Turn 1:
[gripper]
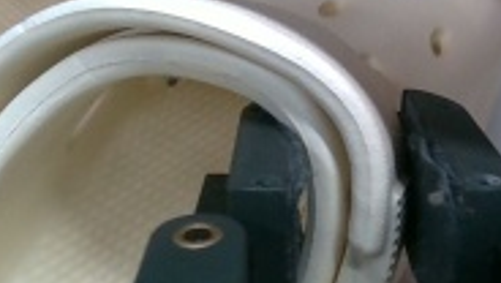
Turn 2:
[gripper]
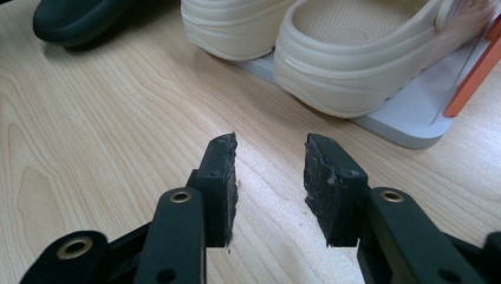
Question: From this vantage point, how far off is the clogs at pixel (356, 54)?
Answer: 0.143 m

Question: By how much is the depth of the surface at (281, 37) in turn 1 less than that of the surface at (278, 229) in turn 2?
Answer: 0.060 m

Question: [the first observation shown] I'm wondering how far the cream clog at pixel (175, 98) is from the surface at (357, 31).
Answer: 0.048 m

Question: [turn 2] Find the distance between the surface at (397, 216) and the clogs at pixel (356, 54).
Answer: 0.107 m

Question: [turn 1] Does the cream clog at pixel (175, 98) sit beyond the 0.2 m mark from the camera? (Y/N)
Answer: N

